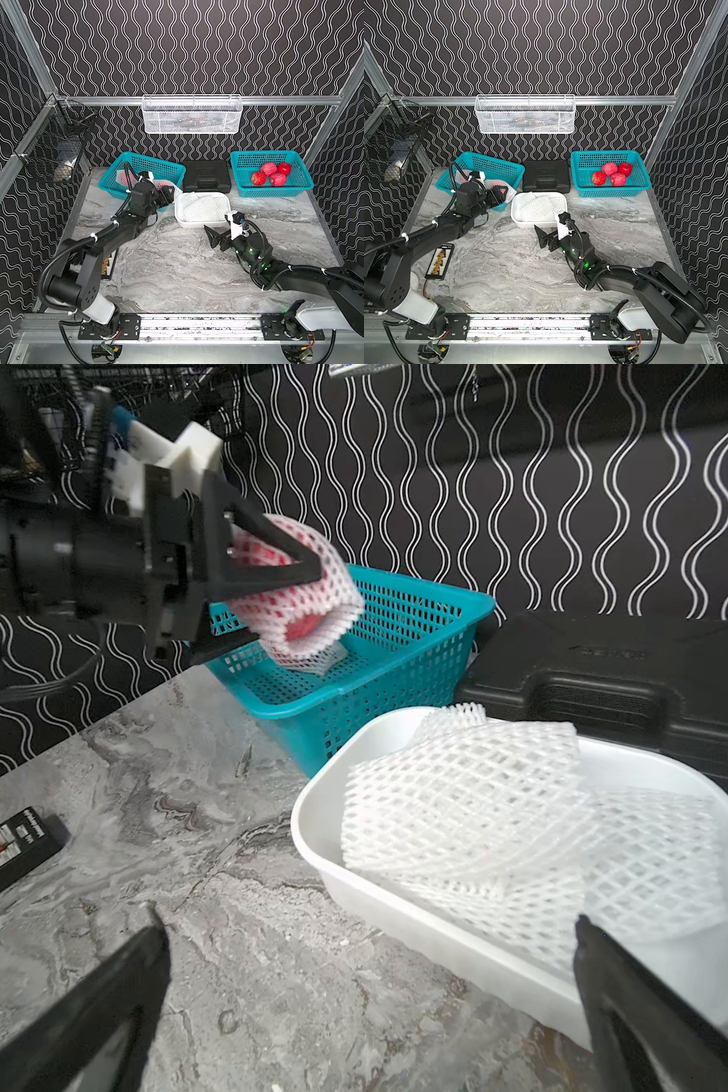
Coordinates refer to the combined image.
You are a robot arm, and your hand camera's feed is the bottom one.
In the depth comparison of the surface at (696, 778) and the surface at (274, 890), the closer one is the surface at (696, 778).
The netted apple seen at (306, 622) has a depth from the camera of 301 millimetres.
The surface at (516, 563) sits 494 millimetres from the camera.
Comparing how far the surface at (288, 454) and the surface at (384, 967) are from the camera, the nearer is the surface at (384, 967).
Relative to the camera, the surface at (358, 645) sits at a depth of 588 millimetres.
